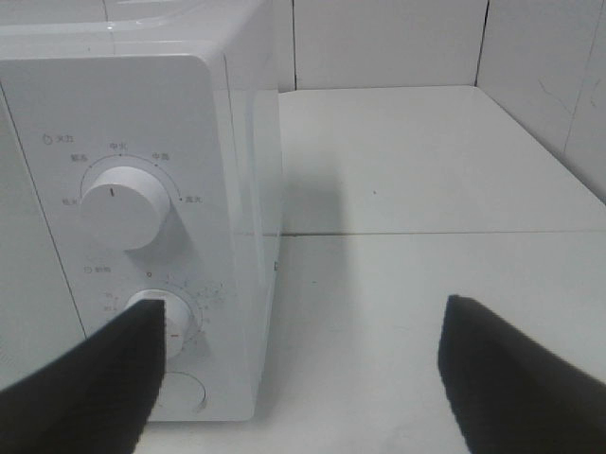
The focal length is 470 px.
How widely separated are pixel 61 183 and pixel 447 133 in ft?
2.35

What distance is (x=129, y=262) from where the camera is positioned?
9.92 inches

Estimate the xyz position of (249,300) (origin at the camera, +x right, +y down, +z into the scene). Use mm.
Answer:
(-33, 58, 297)

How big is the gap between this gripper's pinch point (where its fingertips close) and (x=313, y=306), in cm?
32.9

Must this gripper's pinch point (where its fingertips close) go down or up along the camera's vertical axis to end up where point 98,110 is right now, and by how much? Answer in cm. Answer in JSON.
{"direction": "up", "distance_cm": 7.5}

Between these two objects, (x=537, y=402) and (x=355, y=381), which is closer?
(x=537, y=402)

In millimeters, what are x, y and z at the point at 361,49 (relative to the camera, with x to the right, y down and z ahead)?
(123, -333, 995)

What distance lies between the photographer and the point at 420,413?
13.35 inches

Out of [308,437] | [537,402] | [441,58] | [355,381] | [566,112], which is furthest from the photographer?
[441,58]

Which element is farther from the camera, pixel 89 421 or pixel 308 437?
pixel 308 437

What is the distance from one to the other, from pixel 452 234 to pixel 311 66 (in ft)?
1.93

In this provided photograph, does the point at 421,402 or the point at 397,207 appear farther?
the point at 397,207

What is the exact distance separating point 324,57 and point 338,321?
71.3cm

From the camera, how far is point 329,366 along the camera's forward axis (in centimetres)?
37.8

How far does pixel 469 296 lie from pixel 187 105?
0.35 metres

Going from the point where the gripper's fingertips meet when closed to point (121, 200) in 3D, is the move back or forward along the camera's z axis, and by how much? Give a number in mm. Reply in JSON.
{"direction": "forward", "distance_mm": 95}

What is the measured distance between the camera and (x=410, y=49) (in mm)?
998

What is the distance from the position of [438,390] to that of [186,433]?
7.31 inches

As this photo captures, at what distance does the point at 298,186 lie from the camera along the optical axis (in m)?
0.66

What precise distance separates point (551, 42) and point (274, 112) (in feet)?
1.69

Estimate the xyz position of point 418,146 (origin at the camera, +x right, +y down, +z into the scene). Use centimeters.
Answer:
(19.2, -10.3, 78.7)

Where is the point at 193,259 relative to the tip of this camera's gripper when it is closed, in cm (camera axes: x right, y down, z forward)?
(-5.8, -0.4, 13.0)

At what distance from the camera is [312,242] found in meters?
0.54

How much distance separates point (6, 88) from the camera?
211mm

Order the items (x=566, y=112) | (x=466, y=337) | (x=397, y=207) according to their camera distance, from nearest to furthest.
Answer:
(x=466, y=337)
(x=397, y=207)
(x=566, y=112)

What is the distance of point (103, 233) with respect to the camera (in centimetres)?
22.4

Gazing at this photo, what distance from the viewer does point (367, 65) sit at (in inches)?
39.81
